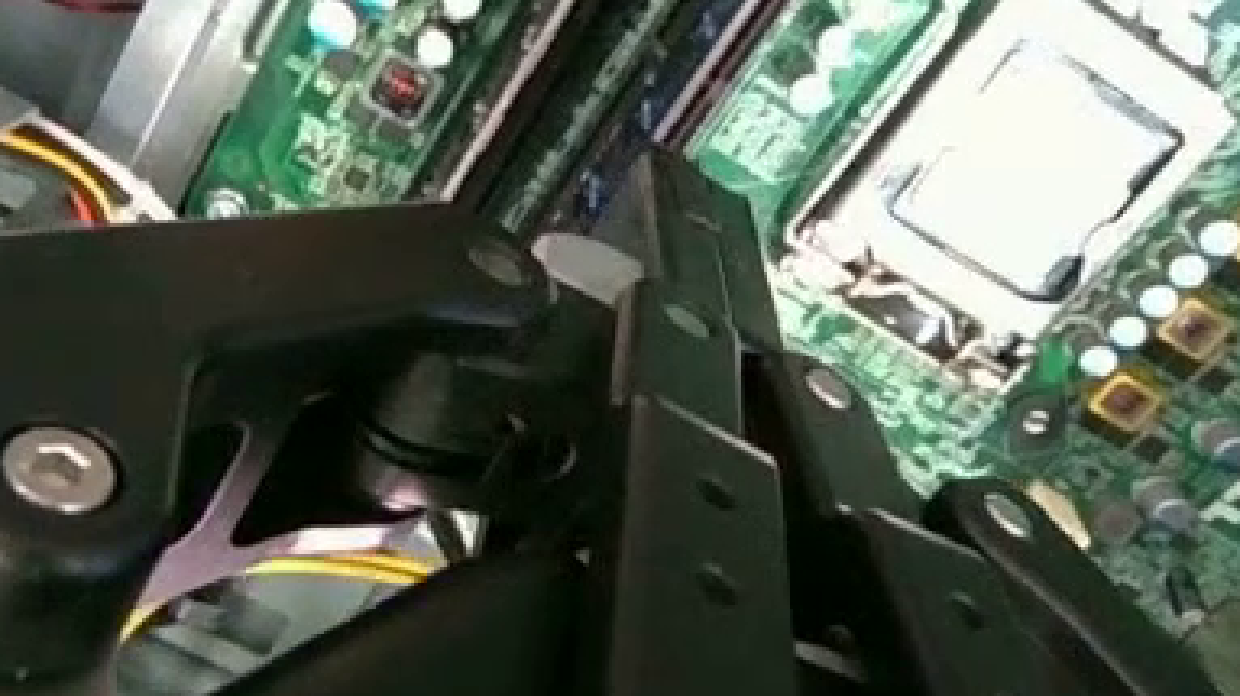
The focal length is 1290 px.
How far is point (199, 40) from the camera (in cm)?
22.0
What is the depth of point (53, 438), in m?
0.07
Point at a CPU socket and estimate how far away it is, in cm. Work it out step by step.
Position in the image: (1040, 131)
Endpoints: (872, 315), (1128, 27)
Size in pixels = sqrt((1128 - 872)^2 + (315 - 27)^2) = 385 px
Actual size: about 6.4 cm
Distance = focal length * actual size / size in pixels = 1290 * 6.4 / 385 = 21.4 cm
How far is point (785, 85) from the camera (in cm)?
21.4
